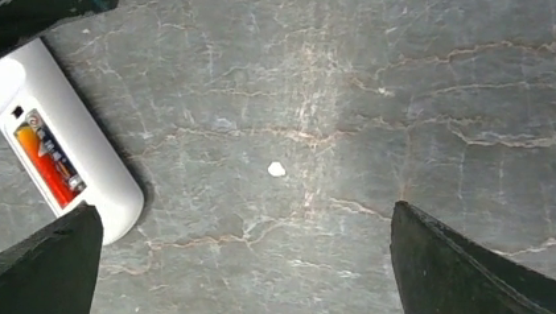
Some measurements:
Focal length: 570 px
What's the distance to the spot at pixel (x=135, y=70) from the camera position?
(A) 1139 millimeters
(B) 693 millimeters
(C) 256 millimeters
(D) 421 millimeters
(C)
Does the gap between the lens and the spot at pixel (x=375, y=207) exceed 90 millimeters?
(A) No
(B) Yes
(B)
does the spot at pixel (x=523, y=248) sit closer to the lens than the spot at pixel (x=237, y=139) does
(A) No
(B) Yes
(B)
